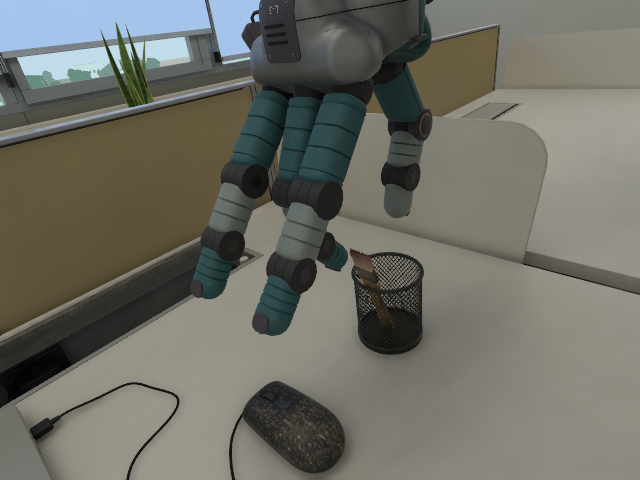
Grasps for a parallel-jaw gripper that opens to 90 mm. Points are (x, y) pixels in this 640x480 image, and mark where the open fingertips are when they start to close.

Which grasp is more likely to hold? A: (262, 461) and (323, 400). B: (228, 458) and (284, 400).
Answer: A

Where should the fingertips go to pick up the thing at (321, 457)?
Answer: [[256, 460], [326, 400]]

